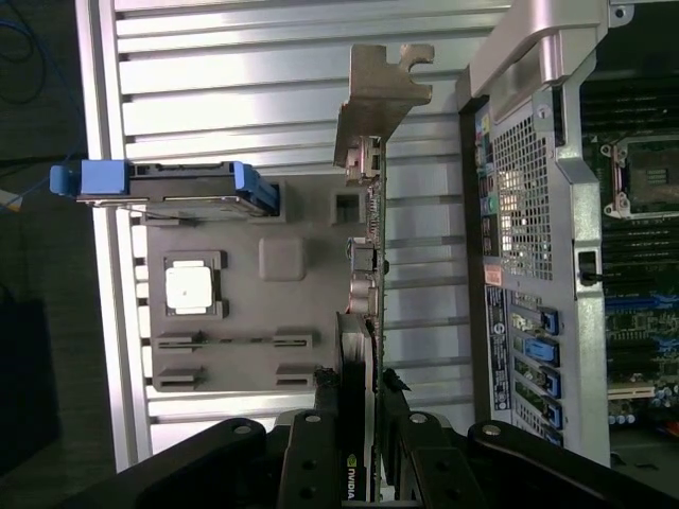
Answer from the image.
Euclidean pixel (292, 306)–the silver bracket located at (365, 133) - 286 millimetres
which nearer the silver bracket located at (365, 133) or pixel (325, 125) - the silver bracket located at (365, 133)
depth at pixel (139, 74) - 405 millimetres
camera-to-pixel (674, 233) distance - 385 millimetres
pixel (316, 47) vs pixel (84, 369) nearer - pixel (316, 47)
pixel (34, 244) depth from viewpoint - 1267 millimetres
